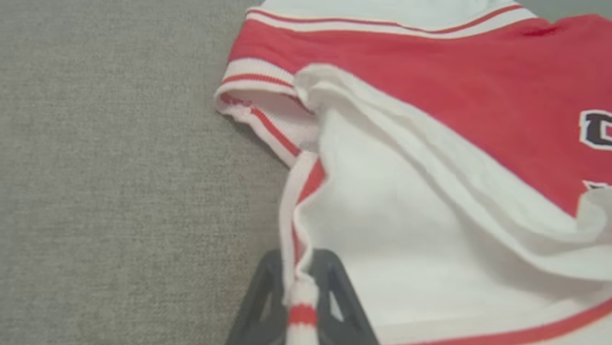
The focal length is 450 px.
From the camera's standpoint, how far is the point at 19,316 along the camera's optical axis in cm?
11.4

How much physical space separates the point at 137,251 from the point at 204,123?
0.192ft

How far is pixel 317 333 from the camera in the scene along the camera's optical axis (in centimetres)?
7.7

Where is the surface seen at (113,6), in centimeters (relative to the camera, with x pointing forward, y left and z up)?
(23.5, 9.7, 8.3)

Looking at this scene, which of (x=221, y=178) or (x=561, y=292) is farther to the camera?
(x=221, y=178)

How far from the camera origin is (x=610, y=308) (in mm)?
129

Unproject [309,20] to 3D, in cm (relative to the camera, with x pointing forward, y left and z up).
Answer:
(21.9, -0.1, 7.1)

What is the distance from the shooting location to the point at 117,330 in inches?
4.49

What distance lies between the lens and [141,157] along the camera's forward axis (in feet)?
0.509

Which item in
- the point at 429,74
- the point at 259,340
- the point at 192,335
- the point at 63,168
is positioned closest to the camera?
the point at 259,340

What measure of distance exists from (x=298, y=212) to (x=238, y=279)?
28mm

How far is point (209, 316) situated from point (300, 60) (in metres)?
0.109

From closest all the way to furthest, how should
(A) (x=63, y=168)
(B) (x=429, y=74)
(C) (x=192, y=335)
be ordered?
(C) (x=192, y=335) → (A) (x=63, y=168) → (B) (x=429, y=74)

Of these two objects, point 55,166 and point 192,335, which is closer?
point 192,335

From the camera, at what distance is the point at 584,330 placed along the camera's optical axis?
12.4 cm

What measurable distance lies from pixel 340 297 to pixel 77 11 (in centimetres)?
20.9

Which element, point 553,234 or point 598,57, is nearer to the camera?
point 553,234

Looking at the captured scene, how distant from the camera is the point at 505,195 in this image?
0.128m

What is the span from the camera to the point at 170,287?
0.124 metres

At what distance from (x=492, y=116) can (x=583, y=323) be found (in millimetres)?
83

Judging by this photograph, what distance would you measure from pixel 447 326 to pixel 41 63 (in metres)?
0.183

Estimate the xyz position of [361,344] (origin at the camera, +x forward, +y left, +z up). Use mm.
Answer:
(74, -9, -29)

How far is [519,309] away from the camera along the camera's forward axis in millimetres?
126
